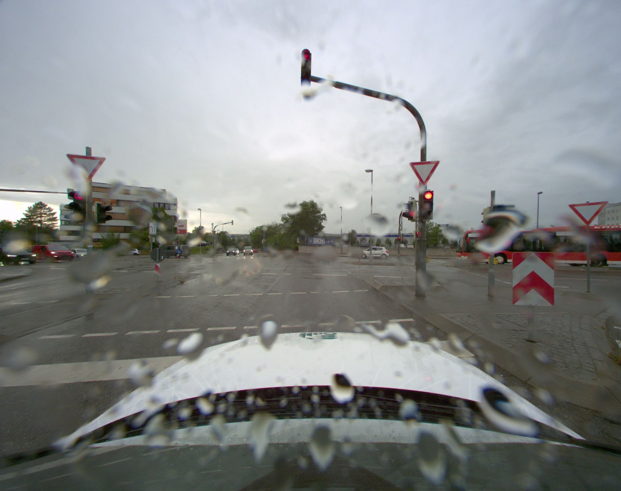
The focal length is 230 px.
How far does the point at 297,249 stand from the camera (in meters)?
53.7

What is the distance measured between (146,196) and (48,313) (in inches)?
2634

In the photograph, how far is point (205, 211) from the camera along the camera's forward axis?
39.7m

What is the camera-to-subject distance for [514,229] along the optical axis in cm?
1936

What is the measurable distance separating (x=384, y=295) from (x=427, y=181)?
354 cm

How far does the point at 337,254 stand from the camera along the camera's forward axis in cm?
3813

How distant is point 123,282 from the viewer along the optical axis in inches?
345

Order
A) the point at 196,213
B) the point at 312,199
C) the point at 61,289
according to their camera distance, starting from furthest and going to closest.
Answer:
the point at 312,199 → the point at 196,213 → the point at 61,289

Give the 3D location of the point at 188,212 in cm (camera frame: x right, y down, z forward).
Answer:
(-2087, -513, 3844)

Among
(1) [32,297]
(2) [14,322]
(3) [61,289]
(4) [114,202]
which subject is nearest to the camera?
(2) [14,322]

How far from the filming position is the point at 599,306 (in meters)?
5.95

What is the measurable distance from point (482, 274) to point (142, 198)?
7348cm

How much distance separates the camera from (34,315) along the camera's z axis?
5.33 metres

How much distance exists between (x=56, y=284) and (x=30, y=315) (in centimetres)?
707

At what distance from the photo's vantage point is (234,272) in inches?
565

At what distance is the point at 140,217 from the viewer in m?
28.0

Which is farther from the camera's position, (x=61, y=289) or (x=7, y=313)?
(x=61, y=289)

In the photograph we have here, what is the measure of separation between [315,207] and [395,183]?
43.9m

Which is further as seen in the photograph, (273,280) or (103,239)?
(103,239)

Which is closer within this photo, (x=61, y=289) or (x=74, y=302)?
(x=74, y=302)

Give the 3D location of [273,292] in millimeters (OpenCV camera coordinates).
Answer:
(-1343, 1547, 7586)

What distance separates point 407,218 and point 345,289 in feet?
9.81

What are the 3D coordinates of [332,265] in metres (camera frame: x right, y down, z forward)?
(1.31, 1.59, 17.21)
